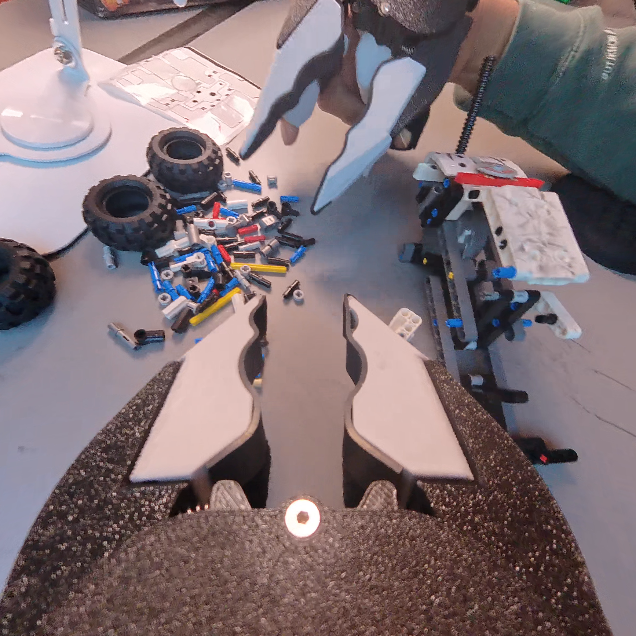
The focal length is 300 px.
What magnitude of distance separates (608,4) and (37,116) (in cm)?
91.5

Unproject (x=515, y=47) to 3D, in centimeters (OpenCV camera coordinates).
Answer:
(15.2, -20.6, 24.3)

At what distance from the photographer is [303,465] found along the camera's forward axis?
16.2 cm

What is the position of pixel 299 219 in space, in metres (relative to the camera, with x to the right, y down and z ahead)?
(-0.016, -0.080, 0.249)

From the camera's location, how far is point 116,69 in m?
0.295

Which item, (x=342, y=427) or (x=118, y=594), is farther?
(x=342, y=427)

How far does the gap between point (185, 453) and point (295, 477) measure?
0.111 meters

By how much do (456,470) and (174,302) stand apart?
0.181 m

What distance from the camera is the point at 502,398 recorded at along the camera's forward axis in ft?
0.560

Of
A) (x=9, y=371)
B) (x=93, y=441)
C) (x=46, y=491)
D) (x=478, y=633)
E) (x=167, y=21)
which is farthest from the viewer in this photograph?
(x=167, y=21)

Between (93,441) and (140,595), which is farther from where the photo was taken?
(93,441)

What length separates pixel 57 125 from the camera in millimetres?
235

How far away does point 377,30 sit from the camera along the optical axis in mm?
193

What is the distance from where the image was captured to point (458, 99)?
302mm

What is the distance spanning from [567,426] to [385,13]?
28.1 cm

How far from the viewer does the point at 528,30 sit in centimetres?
23.9

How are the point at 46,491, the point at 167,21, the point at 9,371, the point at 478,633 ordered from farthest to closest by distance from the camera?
the point at 167,21, the point at 9,371, the point at 46,491, the point at 478,633

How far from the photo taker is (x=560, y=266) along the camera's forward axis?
5.78 inches

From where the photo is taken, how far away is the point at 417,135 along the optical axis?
0.226 metres

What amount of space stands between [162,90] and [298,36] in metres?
0.174

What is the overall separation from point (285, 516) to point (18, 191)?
11.41 inches

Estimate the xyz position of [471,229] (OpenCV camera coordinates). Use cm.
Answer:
(10.1, -5.7, 20.1)
